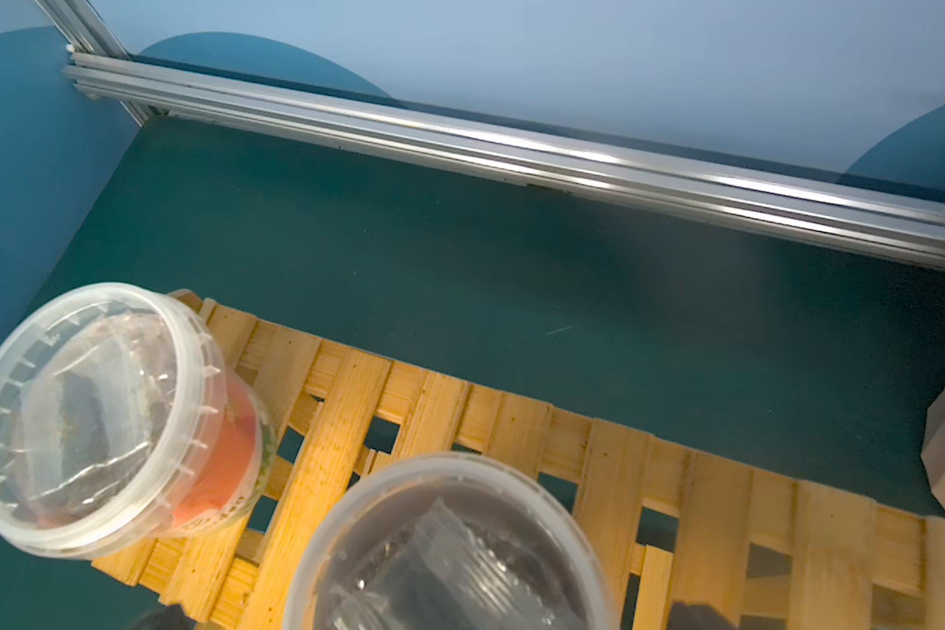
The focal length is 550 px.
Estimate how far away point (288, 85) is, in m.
0.583
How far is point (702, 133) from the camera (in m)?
0.444
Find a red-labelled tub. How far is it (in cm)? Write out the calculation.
Location: (101, 417)
Edges: (73, 289), (137, 543)
Size in pixels = √((137 - 73)² + (543 - 289)²) = 262 px
Physical size ≈ 6.9 cm
Depth = focal length · physical size / size in pixels = 550 · 6.9 / 262 = 14.5 cm
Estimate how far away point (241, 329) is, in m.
0.225
